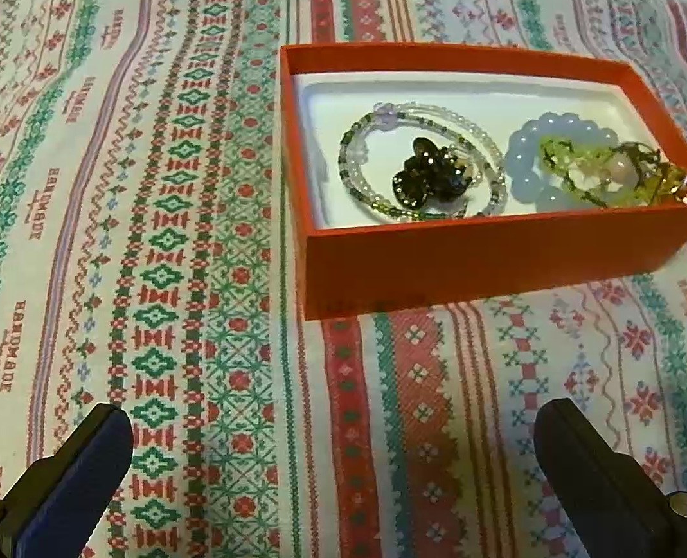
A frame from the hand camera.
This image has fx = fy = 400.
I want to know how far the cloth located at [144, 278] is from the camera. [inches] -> around 7.2 inches
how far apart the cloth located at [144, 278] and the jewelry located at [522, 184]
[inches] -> around 6.5 inches
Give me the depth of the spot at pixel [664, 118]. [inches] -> around 7.3 inches
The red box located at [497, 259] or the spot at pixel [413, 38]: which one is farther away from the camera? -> the spot at pixel [413, 38]
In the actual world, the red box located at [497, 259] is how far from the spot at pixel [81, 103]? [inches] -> around 9.6 inches
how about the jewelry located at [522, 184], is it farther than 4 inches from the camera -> yes
